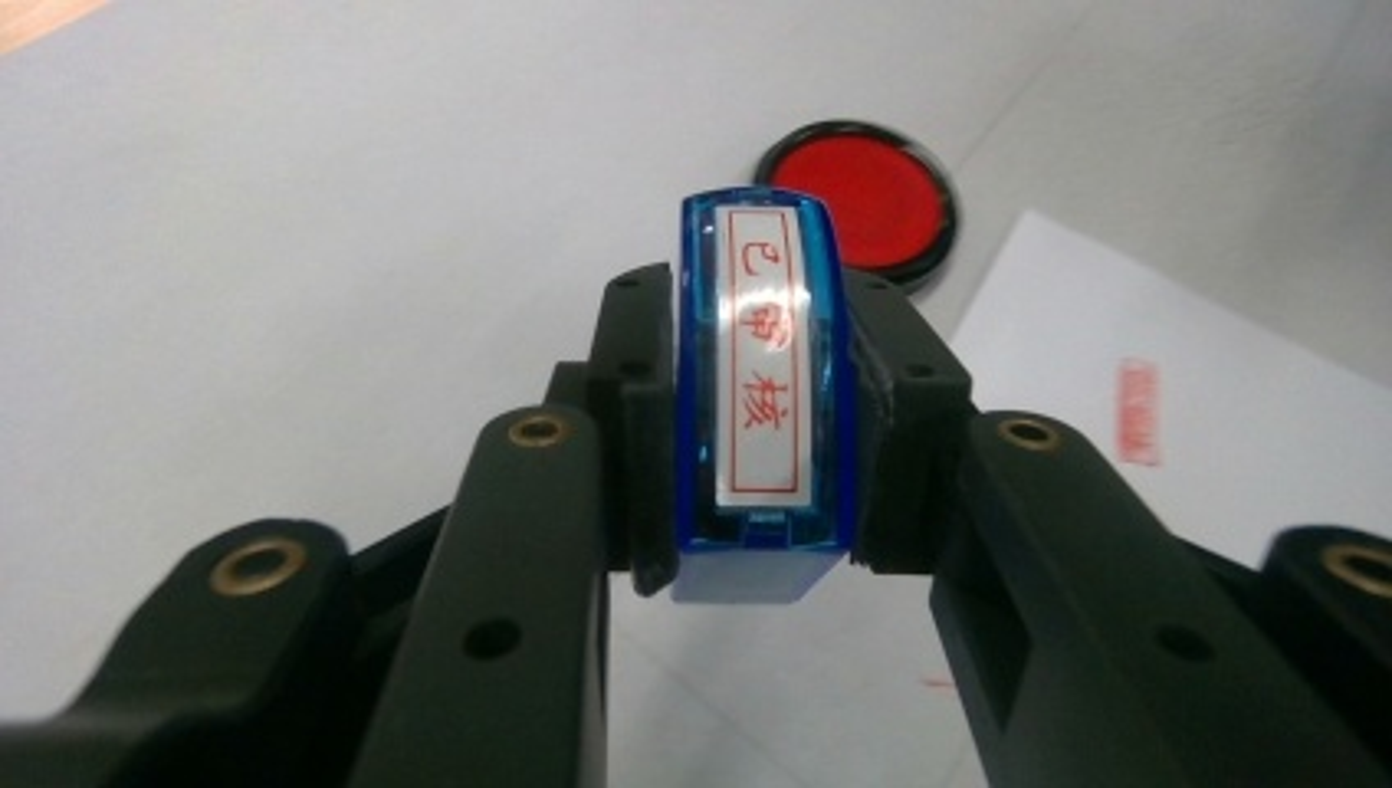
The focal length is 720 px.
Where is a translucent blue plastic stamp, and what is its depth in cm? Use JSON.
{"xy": [766, 385], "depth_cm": 9.7}
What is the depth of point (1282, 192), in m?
0.260
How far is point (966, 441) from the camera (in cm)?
8.1
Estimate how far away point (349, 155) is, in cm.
24.4
